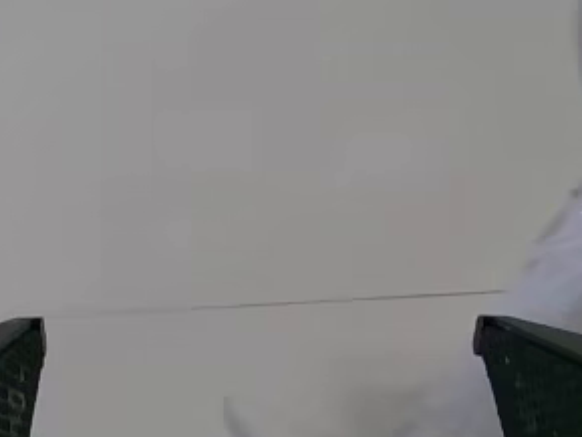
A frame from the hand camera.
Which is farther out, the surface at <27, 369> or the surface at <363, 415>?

the surface at <363, 415>

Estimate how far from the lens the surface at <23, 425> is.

8.7 centimeters

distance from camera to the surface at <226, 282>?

23.6 centimeters

